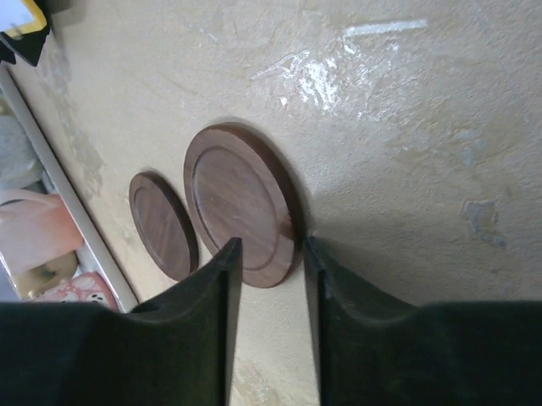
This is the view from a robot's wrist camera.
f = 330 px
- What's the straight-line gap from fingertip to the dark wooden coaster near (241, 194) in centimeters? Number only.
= 3.2
